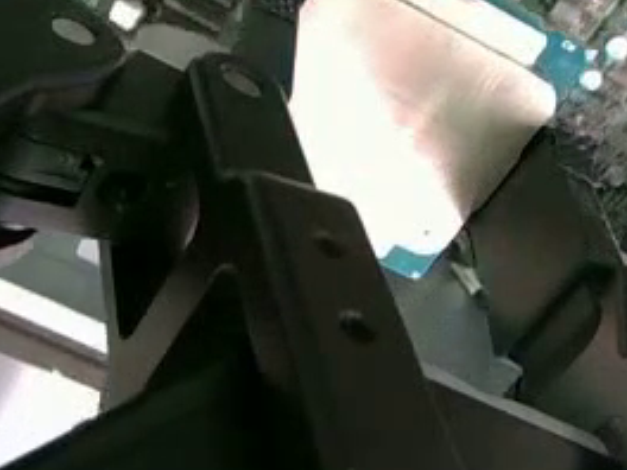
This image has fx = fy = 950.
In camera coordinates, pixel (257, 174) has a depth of 4 in.
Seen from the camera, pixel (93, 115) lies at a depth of 4 in.
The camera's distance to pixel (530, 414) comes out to 4 in.
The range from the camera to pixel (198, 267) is 4 in.
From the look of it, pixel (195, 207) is 4 in from the camera.
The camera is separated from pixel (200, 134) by 4 in.
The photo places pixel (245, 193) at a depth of 3 in.
